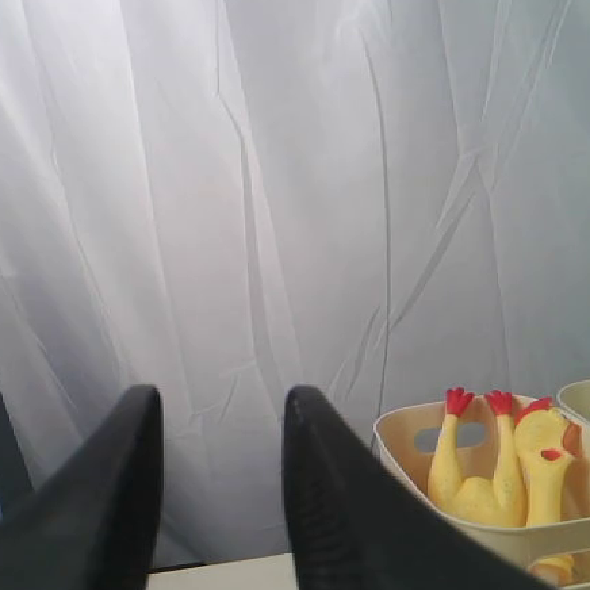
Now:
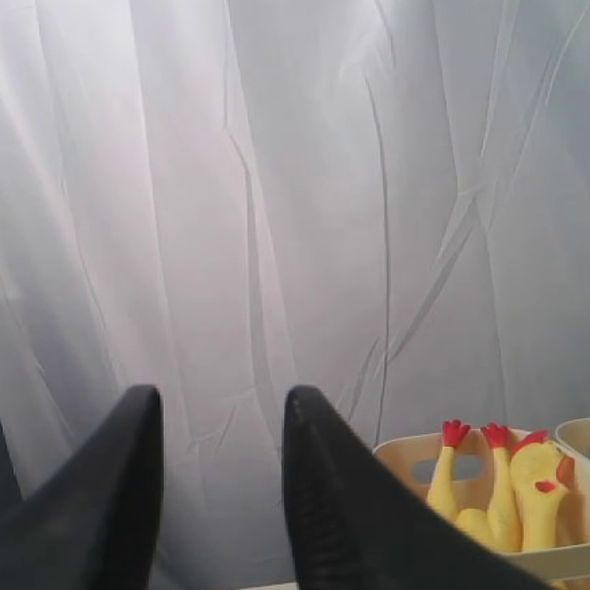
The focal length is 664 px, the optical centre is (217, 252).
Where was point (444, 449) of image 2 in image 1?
[447, 418]
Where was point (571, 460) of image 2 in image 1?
[577, 428]
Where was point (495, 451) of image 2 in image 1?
[500, 418]
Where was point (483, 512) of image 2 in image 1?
[488, 480]
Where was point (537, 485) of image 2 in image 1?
[543, 453]
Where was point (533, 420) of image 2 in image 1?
[536, 381]
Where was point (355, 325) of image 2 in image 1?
[356, 293]
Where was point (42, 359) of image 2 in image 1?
[41, 335]
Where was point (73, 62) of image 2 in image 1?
[58, 30]
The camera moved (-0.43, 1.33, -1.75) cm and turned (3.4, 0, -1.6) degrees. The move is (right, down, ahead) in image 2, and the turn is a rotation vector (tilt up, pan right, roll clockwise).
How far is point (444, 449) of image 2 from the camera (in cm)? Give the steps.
In image 1: (447, 418)
Lens distortion: small
Corrected for the turn = (447, 418) rotated by (-3.4, 0, 1.6) degrees = (446, 467)
Disparity in y = 467 − 449 = 18 px
Pixels from centre = 467 − 252 = 215 px
Depth = (focal length × move down − pixels from centre × move ahead) ÷ disparity = (664 × 1.33 − 215 × (-1.75)) ÷ 18 = (883.12 − (-376.25)) ÷ 18 = 1259.37 ÷ 18 = 70.0 cm
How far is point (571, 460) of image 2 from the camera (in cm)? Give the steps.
In image 1: (577, 428)
Lens distortion: small
Corrected for the turn = (577, 428) rotated by (-3.4, 0, 1.6) degrees = (578, 481)
Disparity in y = 481 − 460 = 21 px
Pixels from centre = 481 − 252 = 229 px
Depth = (focal length × move down − pixels from centre × move ahead) ÷ disparity = (664 × 1.33 − 229 × (-1.75)) ÷ 21 = (883.12 − (-400.75)) ÷ 21 = 1283.87 ÷ 21 = 61.1 cm
